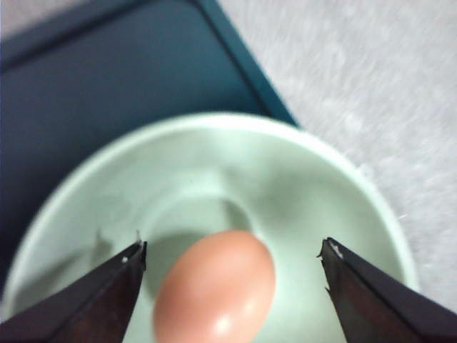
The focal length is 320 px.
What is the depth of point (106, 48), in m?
0.17
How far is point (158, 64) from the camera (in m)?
0.17
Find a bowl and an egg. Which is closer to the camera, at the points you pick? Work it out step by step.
Bowl: at (183, 179), depth ~ 15.0 cm
Egg: at (216, 292), depth ~ 12.1 cm
Comparison: 12.1 < 15.0
Closer: egg
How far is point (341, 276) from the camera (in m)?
0.11
